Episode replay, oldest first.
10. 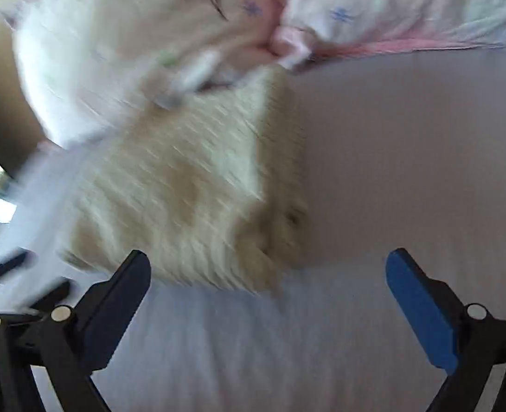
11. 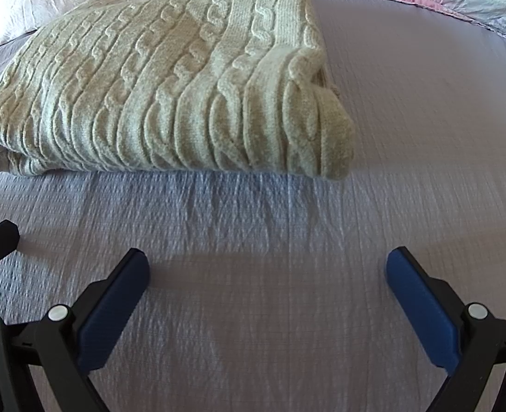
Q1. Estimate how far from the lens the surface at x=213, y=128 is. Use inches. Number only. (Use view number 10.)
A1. 9.5

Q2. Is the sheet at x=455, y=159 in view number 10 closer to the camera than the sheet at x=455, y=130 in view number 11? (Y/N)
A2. N

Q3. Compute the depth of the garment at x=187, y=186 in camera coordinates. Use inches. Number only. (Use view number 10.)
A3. 8.0

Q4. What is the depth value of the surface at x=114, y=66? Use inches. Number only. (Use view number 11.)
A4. 4.4

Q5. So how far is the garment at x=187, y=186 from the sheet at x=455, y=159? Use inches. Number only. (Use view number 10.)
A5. 8.7

